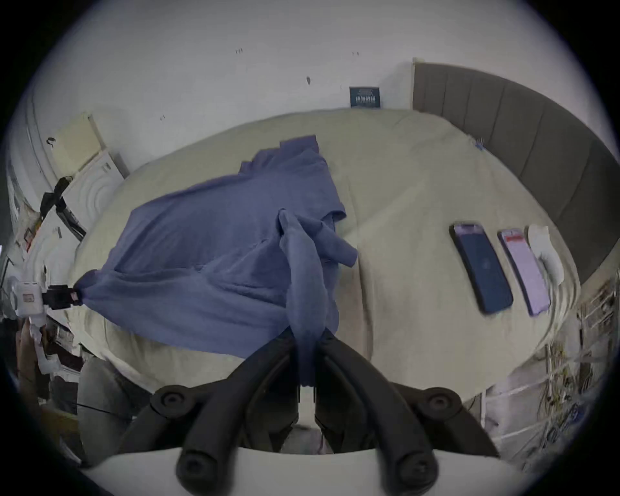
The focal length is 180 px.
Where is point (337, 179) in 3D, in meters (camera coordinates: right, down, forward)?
(0.052, -0.131, 0.331)

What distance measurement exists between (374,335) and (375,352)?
0.73 inches

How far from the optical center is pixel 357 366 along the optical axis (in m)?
0.06

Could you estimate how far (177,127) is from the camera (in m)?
0.83

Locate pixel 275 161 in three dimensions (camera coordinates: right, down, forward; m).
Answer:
(-0.078, -0.193, 0.375)

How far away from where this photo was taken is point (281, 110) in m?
0.86

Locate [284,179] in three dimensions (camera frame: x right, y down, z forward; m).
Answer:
(-0.050, -0.133, 0.336)

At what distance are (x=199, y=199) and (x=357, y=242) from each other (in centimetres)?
32.7

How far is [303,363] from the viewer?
83 millimetres

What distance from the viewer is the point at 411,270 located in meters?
0.21

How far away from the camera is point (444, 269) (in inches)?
7.88

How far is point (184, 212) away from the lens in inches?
12.44

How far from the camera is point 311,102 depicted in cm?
82.8

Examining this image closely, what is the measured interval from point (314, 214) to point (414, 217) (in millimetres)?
157

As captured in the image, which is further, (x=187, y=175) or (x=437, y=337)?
(x=187, y=175)

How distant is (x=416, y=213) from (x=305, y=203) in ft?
0.59

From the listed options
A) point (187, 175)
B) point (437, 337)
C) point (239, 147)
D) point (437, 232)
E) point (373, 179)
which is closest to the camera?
point (437, 337)

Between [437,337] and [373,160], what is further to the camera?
[373,160]

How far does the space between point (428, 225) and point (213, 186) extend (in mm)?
418

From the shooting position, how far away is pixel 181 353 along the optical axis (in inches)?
7.21

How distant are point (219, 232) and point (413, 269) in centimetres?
29.3

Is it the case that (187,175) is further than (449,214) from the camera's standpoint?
Yes

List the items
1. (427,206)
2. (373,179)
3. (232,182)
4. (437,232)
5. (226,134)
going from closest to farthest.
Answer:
(437,232) < (427,206) < (373,179) < (232,182) < (226,134)
